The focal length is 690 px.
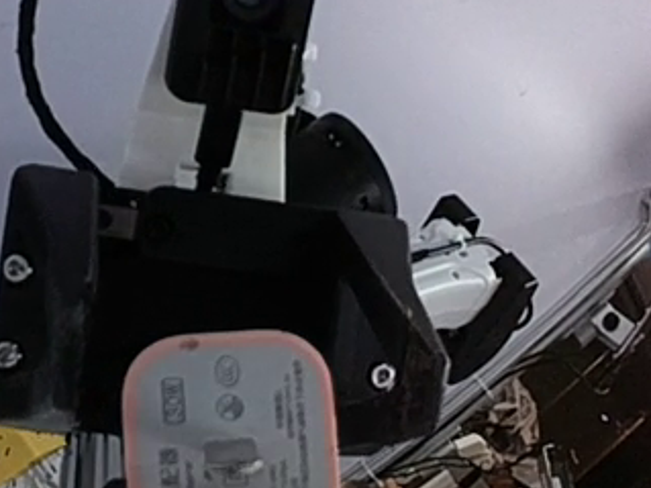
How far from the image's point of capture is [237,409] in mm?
87

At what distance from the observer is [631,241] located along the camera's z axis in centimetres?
87.9

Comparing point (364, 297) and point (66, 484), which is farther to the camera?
point (66, 484)

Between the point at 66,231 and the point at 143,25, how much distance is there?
1.806 feet

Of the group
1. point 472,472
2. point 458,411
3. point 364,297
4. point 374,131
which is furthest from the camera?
point 472,472

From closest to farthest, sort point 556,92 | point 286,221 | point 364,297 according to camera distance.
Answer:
point 364,297 < point 286,221 < point 556,92

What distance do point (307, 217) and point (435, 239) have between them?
0.899 feet

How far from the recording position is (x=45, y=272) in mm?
153

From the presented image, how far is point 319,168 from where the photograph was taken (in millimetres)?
273

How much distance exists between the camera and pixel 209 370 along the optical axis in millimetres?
87

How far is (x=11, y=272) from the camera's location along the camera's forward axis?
15.4 cm

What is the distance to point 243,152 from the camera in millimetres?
193

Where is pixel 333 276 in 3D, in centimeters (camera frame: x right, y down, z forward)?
(0.2, 0.9, 18.8)

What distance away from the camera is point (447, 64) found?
737mm

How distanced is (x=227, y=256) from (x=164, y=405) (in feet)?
0.324

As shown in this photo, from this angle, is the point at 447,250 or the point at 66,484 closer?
the point at 447,250

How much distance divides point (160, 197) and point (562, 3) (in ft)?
2.343

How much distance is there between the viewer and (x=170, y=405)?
0.086m

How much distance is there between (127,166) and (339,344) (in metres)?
0.079

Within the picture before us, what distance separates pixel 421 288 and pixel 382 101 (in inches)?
14.36

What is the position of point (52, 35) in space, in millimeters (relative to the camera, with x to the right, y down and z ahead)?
(-268, -202, 624)

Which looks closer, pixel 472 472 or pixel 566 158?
pixel 566 158

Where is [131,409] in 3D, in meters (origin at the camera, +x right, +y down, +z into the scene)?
(-0.024, 0.022, 0.085)
